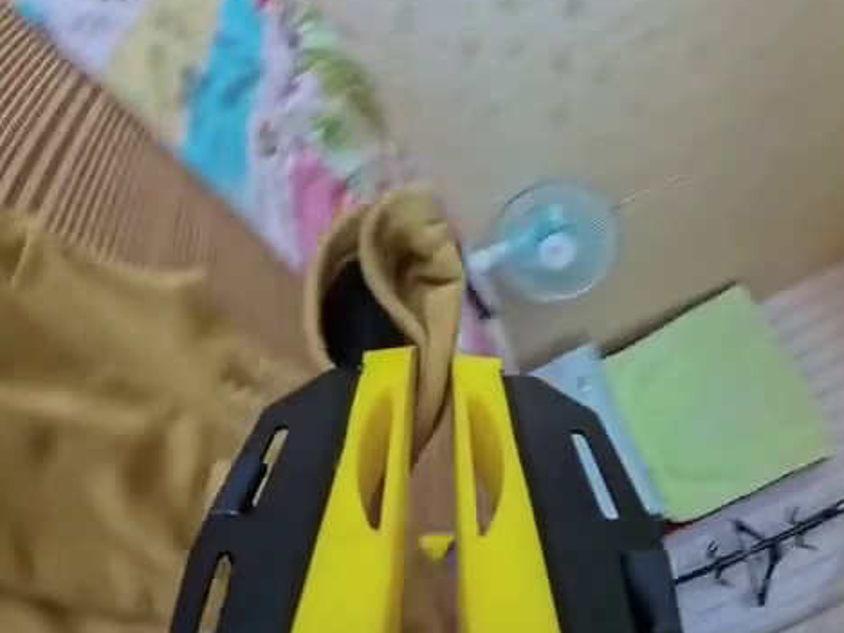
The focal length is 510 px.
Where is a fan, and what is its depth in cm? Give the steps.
Pixel: (556, 237)
Edges: (518, 294), (589, 188)
Size in the image = √((589 − 518)² + (294 − 188)²) = 128 px
Real size ≈ 40.3 cm
Depth = focal length × real size ÷ size in the image = 510 × 40.3 ÷ 128 = 160.6 cm
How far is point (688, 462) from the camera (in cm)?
233.5
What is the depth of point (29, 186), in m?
0.294
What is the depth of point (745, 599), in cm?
218.7
